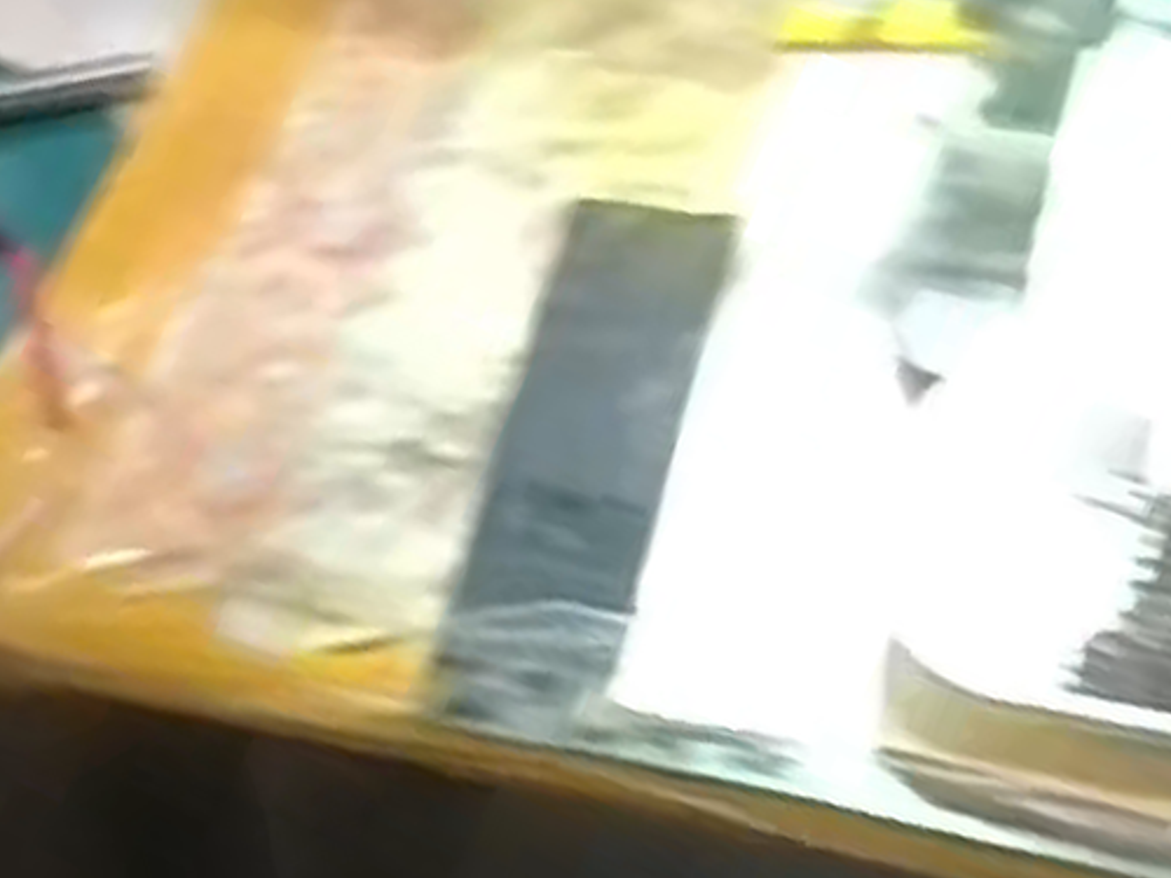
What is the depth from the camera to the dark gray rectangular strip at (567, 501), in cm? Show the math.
Edge pixels: (656, 207), (505, 730)
Real size parallel to the image plane ≈ 15.1 cm
Apparent size = √((656 − 505)² + (730 − 207)²) = 544 px
Focal length ≈ 1800 px
Distance from the camera = focal length × real size / apparent size = 1800 × 15.1 / 544 = 50.0 cm
